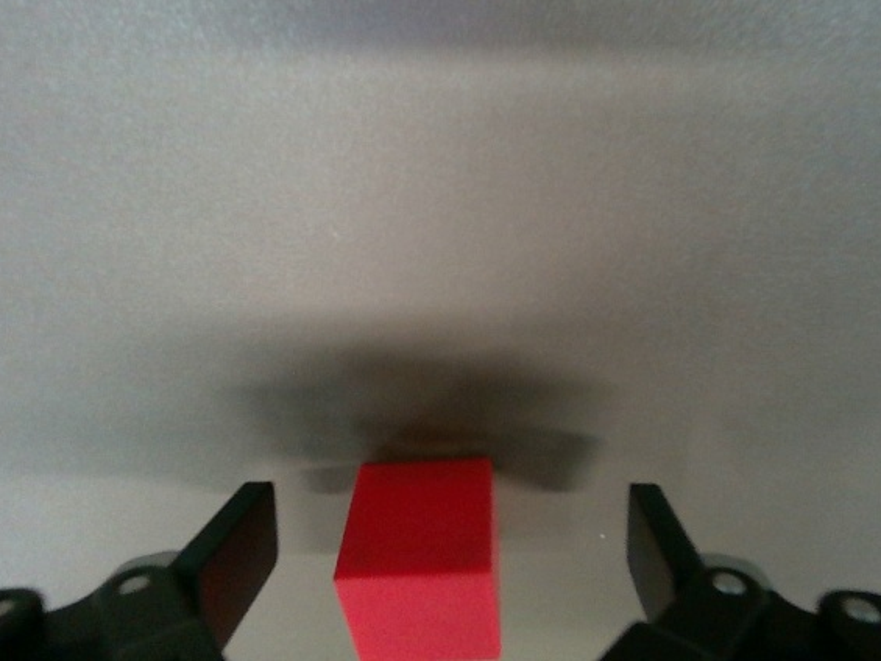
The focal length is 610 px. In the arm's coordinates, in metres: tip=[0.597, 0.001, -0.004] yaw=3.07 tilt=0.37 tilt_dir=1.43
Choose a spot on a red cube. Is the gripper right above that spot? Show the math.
Red cube: pixel (420, 557)
Going straight down, the gripper lands at: (453, 522)
Offset right in the image ≈ -0.004 m
Offset up in the image ≈ 0.023 m, after correcting for the viewing angle (in raw pixels, the point is below the landing spot)
Image right, in the arm's axes = (cos(yaw), sin(yaw)) = (cos(3.07), sin(3.07)) = (-0.997, 0.072)
Image up, in the arm's axes = (-sin(yaw), cos(yaw)) = (-0.072, -0.997)
Move = offset right × image right + offset up × image up = -0.004 × (-0.997, 0.072) + 0.023 × (-0.072, -0.997) = (0.002, -0.023) m
Target = tip + move = (0.597, 0.001) + (0.002, -0.023) = (0.599, -0.022) m
Distance to move = √(0.002² + (-0.023)²) = 0.023 m
Lined up (within 0.02 m)? 0.023 ≥ 0.02, so no
